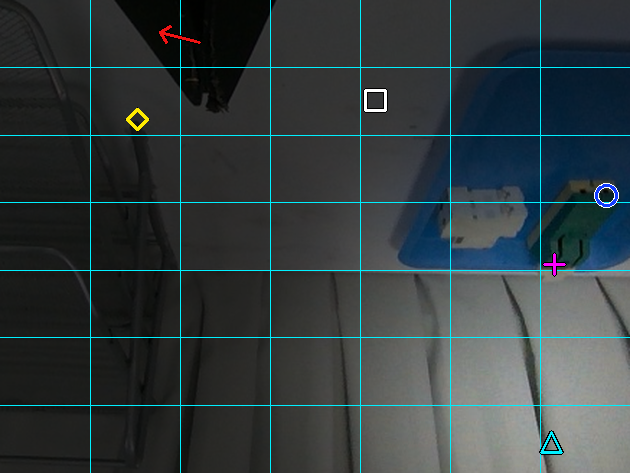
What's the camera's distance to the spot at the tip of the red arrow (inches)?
3.0
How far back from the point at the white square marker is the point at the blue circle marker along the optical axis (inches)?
3.2
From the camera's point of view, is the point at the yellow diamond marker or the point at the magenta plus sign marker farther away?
point at the magenta plus sign marker
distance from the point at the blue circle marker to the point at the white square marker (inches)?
9.7
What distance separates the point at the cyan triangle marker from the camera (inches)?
24.9
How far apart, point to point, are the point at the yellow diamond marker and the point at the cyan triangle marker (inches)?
21.0
